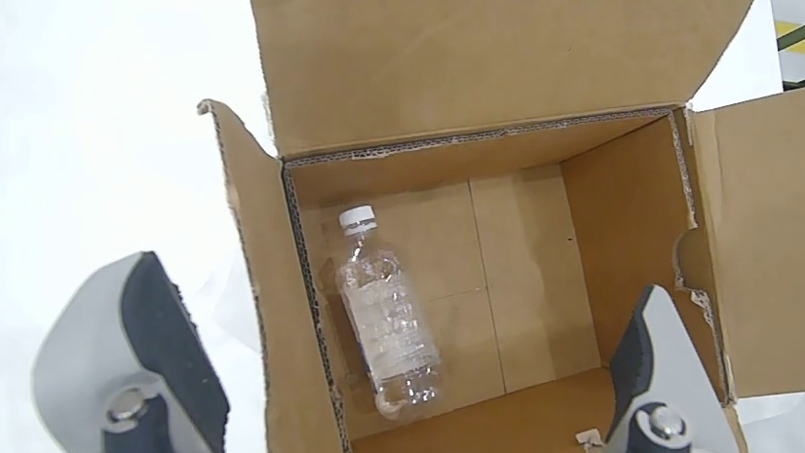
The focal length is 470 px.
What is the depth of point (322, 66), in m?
0.231
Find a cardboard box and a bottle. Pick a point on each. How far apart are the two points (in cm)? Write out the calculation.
Cardboard box: pixel (492, 81), depth ≈ 27.5 cm
Bottle: pixel (384, 310), depth ≈ 40.1 cm
Gap across the image ≈ 16.3 cm
Depth gap = 40.1 - 27.5 = 12.6 cm
Straight-line distance = √(gap across the image² + depth gap²) = √(16.3² + 12.6²) = 20.6 cm
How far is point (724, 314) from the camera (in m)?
0.354
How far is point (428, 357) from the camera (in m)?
0.415
